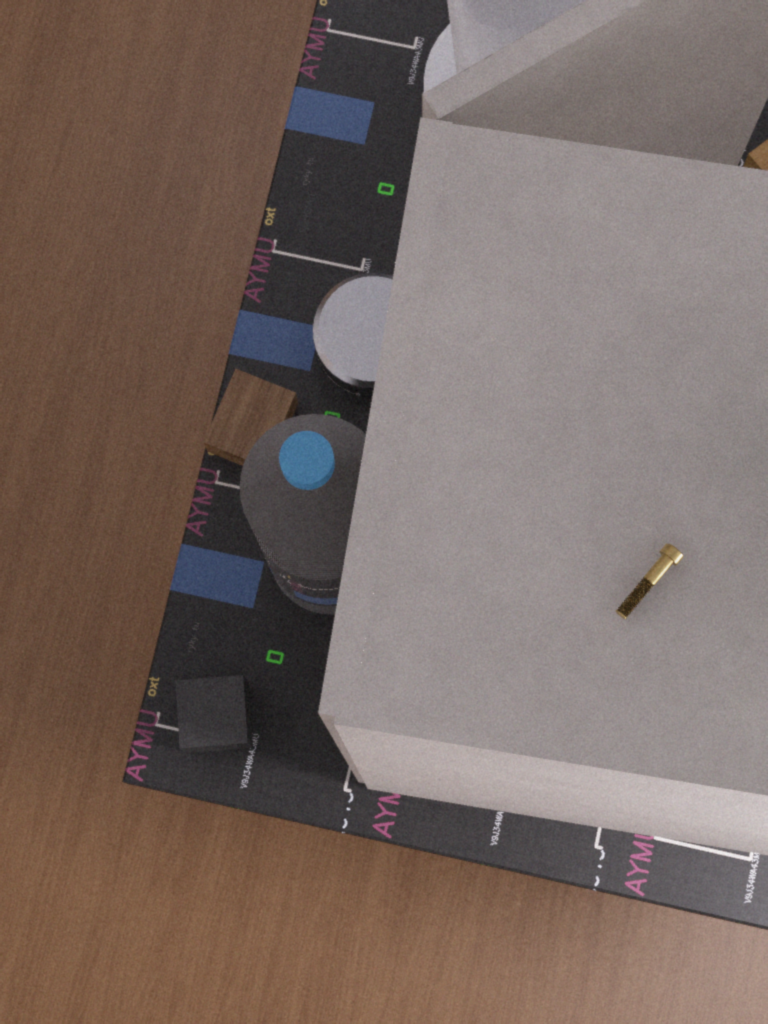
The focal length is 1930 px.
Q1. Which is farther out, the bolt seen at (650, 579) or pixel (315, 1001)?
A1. pixel (315, 1001)

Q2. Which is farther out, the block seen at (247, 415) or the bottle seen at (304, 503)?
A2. block

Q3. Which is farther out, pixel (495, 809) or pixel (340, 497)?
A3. pixel (495, 809)

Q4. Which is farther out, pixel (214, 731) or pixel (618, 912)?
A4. pixel (618, 912)

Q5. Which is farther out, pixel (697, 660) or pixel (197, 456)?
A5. pixel (197, 456)

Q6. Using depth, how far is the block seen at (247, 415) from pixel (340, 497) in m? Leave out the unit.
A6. 0.28

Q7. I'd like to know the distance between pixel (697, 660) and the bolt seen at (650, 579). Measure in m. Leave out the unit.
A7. 0.04

